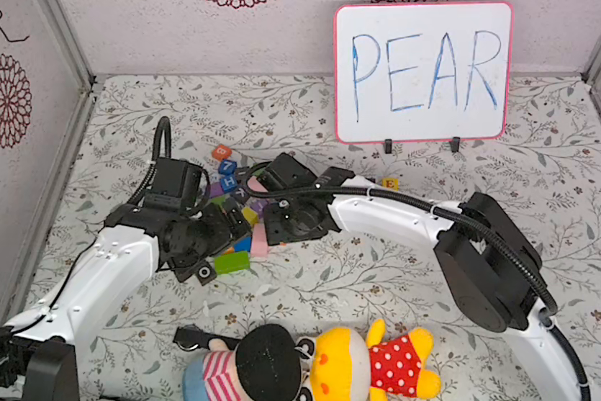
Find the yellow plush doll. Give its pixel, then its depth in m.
(348, 371), 0.763 m
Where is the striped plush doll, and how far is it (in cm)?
(262, 372), 74.3 cm
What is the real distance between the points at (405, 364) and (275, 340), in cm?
19.4
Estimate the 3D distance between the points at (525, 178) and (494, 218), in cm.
52.9
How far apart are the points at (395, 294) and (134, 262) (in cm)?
49.4
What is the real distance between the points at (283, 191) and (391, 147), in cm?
36.8
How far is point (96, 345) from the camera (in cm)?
85.6
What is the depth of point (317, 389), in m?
0.763
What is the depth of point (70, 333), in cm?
45.5
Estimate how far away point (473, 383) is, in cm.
82.2
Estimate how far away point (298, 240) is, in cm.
88.5
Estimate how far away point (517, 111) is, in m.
1.183
